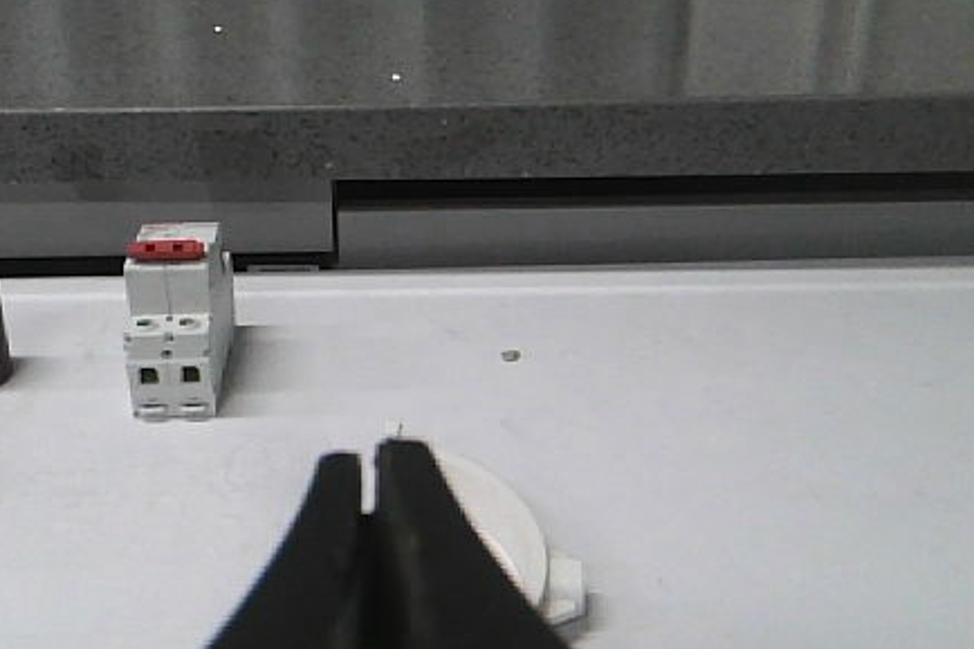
From the middle of the image, which direction, right or left, should a sideways sweep go so that it reaches the border having never met the white boxy breaker at [178, 266]?
(A) left
(B) right
Answer: B
Would turning the camera to the left make the white boxy breaker at [178, 266] drift toward the edge of the frame?
(A) yes
(B) no
Answer: B
